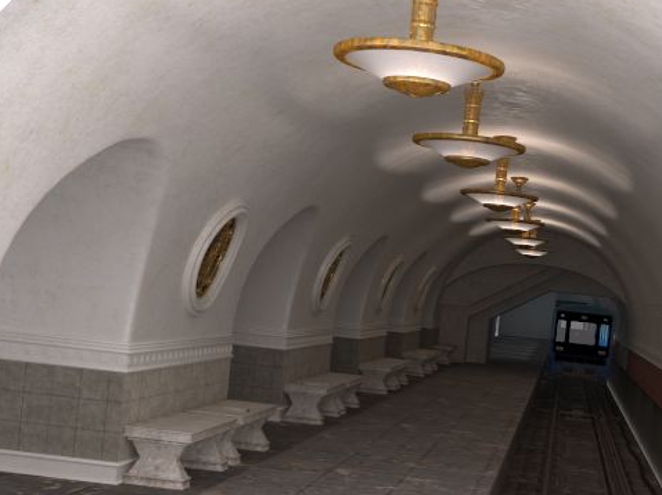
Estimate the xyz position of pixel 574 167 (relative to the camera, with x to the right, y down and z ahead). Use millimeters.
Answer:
(3391, -1121, 17020)

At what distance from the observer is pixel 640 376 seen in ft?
92.0

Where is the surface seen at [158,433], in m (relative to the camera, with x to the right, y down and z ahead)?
(-1.49, 1.62, 10.79)

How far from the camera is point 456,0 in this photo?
8.79 m

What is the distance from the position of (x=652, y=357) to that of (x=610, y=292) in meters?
12.0

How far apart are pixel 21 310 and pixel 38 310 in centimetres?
15

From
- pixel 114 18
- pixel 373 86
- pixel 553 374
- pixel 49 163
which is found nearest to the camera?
pixel 114 18

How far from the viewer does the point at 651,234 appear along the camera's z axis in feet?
57.5

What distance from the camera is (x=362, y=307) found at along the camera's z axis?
22.6 m

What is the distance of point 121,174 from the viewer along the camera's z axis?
10.2 m

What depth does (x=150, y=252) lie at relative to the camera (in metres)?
10.8

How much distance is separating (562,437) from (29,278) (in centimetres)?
1935

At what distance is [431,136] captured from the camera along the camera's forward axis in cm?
1048

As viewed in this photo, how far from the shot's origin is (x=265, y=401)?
16.7 m

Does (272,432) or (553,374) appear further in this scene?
(553,374)

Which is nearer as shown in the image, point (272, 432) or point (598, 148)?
point (598, 148)

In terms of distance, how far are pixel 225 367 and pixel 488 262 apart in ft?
70.9

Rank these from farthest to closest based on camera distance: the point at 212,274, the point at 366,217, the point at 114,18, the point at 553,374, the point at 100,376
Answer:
the point at 553,374, the point at 366,217, the point at 212,274, the point at 100,376, the point at 114,18

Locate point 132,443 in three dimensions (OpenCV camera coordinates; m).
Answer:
(-1.76, 1.75, 11.10)

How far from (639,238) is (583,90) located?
9345 mm

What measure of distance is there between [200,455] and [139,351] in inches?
61.0

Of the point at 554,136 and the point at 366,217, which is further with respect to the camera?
the point at 366,217

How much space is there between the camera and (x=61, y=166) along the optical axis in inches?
330
